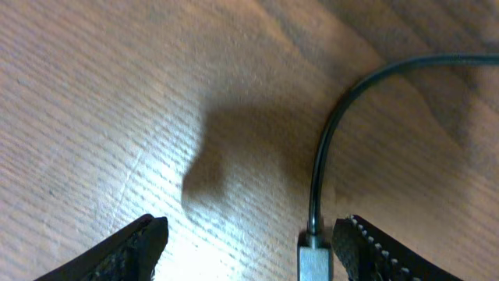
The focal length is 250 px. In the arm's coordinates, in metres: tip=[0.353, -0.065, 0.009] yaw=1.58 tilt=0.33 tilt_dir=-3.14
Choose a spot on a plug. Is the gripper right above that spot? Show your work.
Plug: pixel (314, 245)
Going straight down, the gripper lands at: (249, 210)
Error right in the image ≈ 0.030 m
Error up in the image ≈ -0.016 m
Image right, in the arm's axes = (cos(yaw), sin(yaw)) = (cos(1.58), sin(1.58)) = (-0.009, 1.000)
Image up, in the arm's axes = (-sin(yaw), cos(yaw)) = (-1.000, -0.009)
Move = error right × image right + error up × image up = 0.030 × (-0.009, 1.000) + (-0.016) × (-1.000, -0.009) = (0.016, 0.030) m
New position = tip + move = (0.353, -0.065) + (0.016, 0.030) = (0.369, -0.035) m
Length of the move = √(0.016² + 0.030²) = 0.034 m
Lined up (within 0.02 m)? 0.034 ≥ 0.02, so no
